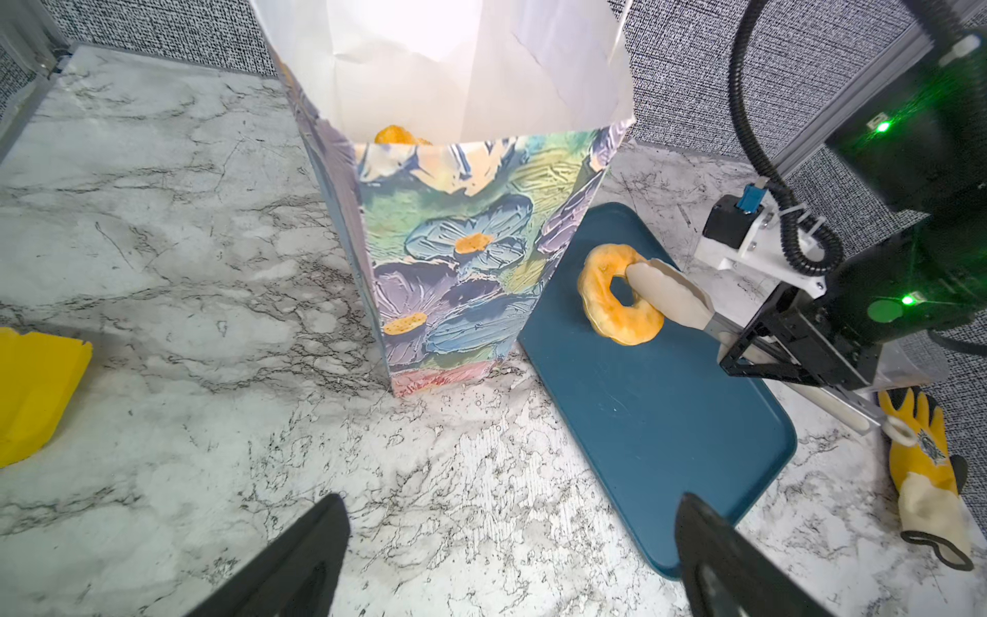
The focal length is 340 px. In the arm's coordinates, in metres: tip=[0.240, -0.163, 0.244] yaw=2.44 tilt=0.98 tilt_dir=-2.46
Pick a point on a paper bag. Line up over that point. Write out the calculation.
Paper bag: at (469, 256)
Spot straight below the gripper: (429, 514)
Gap right in the image ≈ -0.009 m (measured in the arm's xy plane; from this camera angle, the point appears right of the landing spot)
Gap up in the image ≈ 0.106 m
Image right, in the arm's axes = (cos(yaw), sin(yaw)) = (cos(2.44), sin(2.44)) = (-0.764, 0.645)
Image up, in the arm's axes = (-sin(yaw), cos(yaw)) = (-0.645, -0.764)
Move = gap right · image right + gap up · image up = -0.009 · (-0.764, 0.645) + 0.106 · (-0.645, -0.764) = (-0.061, -0.087) m
New position = tip + move = (0.240, -0.163) + (-0.061, -0.087) = (0.179, -0.250) m
Length of the move = √((-0.061)² + (-0.087)²) = 0.106 m
Lined up before the move (within 0.02 m)? 0.106 ≥ 0.02, so no
